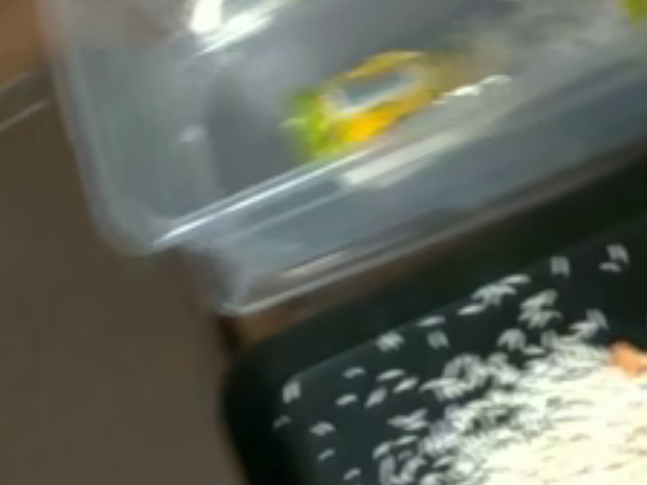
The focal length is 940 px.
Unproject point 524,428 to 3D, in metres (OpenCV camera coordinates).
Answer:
(0.074, 0.070, 0.353)

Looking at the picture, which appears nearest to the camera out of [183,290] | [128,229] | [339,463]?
[128,229]

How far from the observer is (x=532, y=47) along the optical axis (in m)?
0.345

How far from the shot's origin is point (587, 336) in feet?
1.170

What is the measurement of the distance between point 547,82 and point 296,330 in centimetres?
13.9

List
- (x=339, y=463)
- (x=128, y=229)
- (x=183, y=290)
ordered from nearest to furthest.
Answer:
(x=128, y=229) → (x=339, y=463) → (x=183, y=290)

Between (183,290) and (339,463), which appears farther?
(183,290)

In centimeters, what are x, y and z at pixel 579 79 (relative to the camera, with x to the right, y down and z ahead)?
(7.8, -5.0, 29.7)

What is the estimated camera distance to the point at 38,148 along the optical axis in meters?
0.449

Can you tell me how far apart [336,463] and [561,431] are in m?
0.087

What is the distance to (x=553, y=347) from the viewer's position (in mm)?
359

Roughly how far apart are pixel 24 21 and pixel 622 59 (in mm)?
308

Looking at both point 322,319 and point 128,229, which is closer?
point 128,229

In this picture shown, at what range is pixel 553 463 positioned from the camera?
346mm

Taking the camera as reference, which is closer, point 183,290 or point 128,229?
point 128,229

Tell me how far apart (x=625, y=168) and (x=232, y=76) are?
17.3cm

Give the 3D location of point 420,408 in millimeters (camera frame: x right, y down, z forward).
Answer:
(37, 65, 366)

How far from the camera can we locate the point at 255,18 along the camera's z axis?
41.7 cm

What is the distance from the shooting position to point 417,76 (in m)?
0.350

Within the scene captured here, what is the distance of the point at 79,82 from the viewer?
1.082 ft

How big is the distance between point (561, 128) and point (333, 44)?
0.396 ft

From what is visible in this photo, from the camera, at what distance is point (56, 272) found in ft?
1.406

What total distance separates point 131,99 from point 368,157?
0.109m
